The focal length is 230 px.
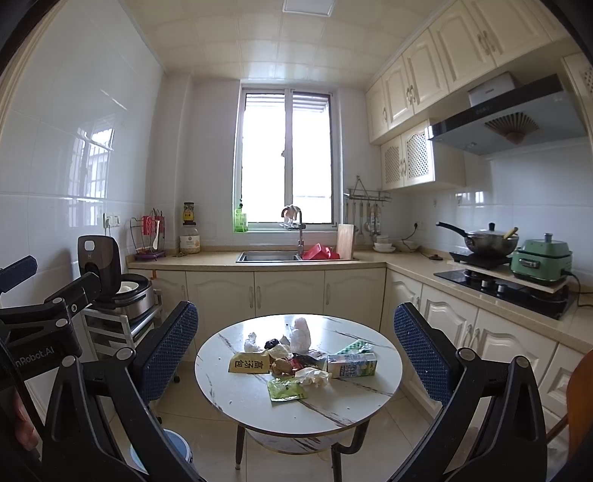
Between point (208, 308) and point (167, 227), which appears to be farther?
point (167, 227)

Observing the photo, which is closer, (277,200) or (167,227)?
(167,227)

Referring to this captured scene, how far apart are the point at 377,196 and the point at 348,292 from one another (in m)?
0.938

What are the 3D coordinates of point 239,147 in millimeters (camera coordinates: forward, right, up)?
(1822, -480, 791)

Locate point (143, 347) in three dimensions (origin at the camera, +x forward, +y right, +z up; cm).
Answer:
(7.0, -6.0, -4.2)

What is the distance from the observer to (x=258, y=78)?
5.771ft

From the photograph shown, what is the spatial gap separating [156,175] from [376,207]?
1.824m

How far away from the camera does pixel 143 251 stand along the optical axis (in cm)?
129.6

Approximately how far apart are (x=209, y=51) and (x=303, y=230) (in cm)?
168.9

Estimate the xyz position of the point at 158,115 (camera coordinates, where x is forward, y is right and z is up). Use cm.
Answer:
(148.7, -114.4, 103.8)

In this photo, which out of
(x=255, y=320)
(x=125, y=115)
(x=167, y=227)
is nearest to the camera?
(x=255, y=320)

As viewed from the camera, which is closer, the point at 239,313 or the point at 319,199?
the point at 239,313

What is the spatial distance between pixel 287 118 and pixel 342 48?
0.818m

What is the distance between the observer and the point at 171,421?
833 mm

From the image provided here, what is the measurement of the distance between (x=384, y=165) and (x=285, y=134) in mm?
907

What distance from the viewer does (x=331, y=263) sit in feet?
4.613

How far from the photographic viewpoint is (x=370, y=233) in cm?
193.0

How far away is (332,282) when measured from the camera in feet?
4.597

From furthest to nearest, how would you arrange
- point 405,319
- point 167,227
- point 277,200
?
point 277,200
point 167,227
point 405,319

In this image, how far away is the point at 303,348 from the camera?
57.3 cm

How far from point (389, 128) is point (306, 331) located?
162.4 cm

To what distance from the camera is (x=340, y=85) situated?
1860 mm

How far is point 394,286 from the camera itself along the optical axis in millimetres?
1344
